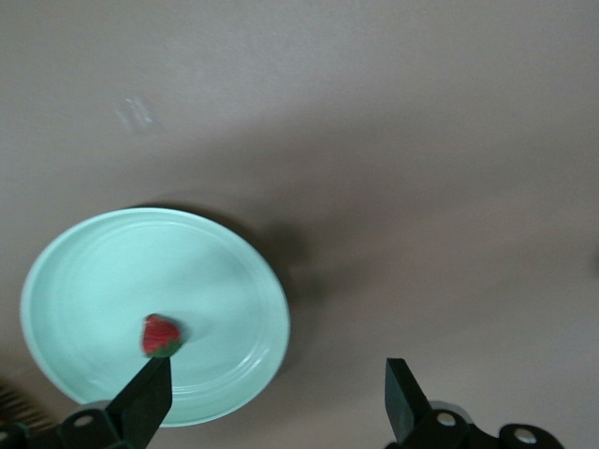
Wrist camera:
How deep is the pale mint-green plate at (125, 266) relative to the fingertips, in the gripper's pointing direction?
12.2 cm.
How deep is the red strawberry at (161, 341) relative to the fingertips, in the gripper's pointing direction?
11.5 cm.
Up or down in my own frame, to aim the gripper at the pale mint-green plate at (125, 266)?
Up.
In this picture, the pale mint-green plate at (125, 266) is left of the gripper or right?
Left.
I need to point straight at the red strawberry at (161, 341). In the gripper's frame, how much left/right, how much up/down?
Left 10.0 cm and down 3.7 cm.
